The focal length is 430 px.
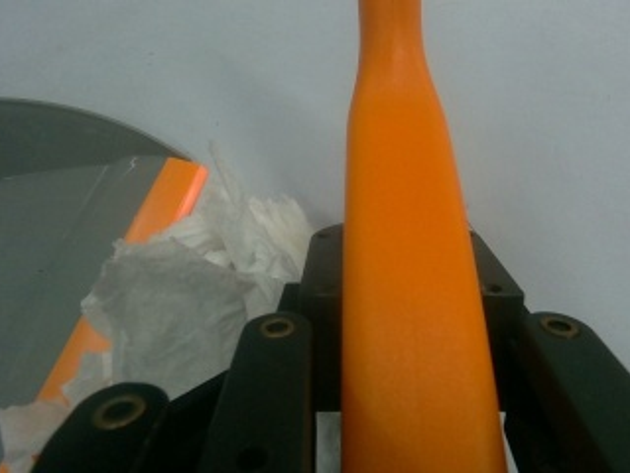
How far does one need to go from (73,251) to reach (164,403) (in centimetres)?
12.7

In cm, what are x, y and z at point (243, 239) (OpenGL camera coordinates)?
(-2.5, -0.1, -15.5)

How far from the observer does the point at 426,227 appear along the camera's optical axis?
8.1 centimetres

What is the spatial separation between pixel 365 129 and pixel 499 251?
0.082 m

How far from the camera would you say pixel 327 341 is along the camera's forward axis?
82 millimetres

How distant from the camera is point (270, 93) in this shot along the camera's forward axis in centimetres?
20.6

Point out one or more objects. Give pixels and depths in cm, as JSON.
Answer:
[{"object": "handle", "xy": [410, 296], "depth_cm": 7.4}]

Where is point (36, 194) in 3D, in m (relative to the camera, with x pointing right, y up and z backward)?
(-0.115, 0.018, -0.188)

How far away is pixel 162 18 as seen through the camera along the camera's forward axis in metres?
0.253

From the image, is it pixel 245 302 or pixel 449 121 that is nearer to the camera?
pixel 245 302

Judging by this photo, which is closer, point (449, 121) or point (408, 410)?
point (408, 410)

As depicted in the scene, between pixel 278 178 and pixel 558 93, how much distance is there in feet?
0.431

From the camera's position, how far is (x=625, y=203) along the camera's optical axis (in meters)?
0.148

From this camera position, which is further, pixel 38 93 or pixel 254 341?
pixel 38 93

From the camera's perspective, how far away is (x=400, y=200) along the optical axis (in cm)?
8.5

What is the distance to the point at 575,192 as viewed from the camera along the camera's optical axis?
15.5 centimetres

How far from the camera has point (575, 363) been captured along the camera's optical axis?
0.060 metres

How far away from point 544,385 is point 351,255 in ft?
0.128
